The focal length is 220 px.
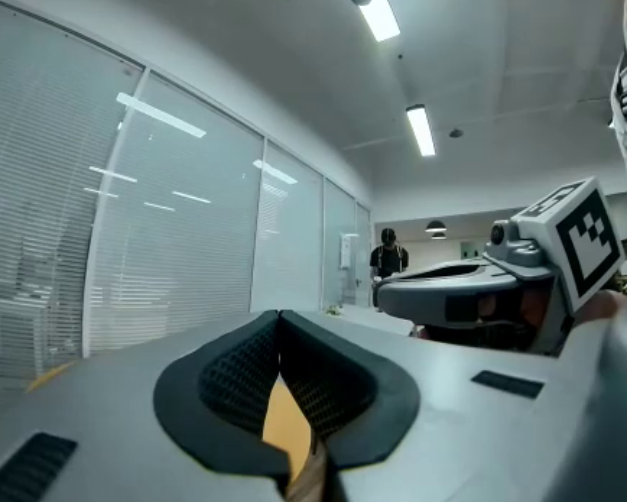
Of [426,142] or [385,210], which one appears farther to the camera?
[385,210]

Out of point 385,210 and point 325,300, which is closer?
point 325,300

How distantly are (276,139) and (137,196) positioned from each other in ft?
4.570

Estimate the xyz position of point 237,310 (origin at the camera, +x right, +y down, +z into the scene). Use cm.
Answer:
(-59.5, 49.3, 169.8)

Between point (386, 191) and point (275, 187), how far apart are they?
116.11 inches

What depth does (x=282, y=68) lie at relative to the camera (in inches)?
74.95

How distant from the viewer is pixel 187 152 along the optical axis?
3.948 feet

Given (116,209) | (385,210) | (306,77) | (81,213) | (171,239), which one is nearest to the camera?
(81,213)

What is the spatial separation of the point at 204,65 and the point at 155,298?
1751 millimetres

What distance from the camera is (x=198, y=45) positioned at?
108.0 cm

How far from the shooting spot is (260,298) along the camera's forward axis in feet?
6.276

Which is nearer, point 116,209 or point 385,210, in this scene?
point 116,209

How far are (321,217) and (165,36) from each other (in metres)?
2.411

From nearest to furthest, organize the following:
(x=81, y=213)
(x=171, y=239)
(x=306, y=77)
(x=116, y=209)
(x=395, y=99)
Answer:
(x=81, y=213), (x=116, y=209), (x=171, y=239), (x=306, y=77), (x=395, y=99)

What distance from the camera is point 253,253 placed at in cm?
180.1

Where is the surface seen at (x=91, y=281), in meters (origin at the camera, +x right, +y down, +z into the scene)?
(-1.121, 0.219, 0.803)

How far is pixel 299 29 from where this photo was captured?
5.011ft

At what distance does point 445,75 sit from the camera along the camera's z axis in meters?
2.068

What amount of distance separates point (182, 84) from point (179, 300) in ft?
4.885

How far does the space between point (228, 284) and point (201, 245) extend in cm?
39.1

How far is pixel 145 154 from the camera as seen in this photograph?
971 millimetres

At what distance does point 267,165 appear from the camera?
6.119 feet

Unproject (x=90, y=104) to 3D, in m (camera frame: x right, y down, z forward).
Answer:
(-1.197, -0.742, 0.632)
